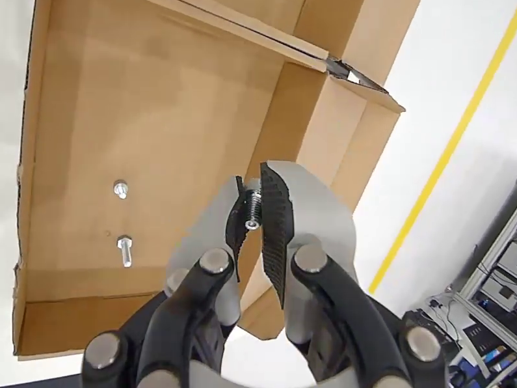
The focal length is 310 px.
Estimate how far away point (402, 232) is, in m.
2.020
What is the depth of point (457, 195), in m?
2.126
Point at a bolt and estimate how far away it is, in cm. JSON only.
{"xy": [123, 241], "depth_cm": 32.5}
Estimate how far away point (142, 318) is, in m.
0.083
